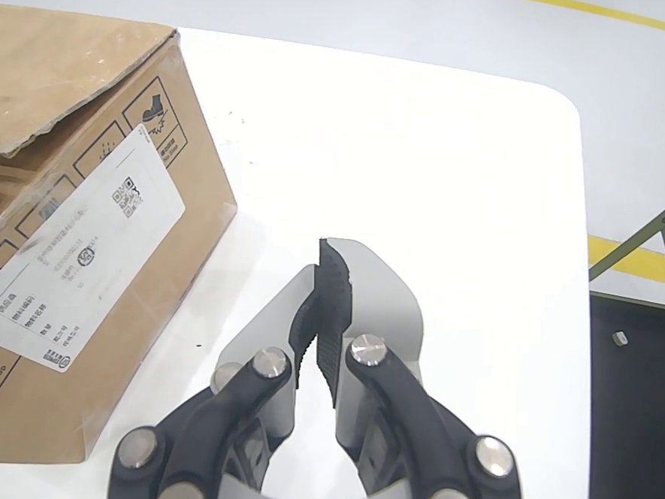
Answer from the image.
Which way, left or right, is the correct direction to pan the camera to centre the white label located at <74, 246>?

left

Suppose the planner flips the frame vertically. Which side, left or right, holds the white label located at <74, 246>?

left

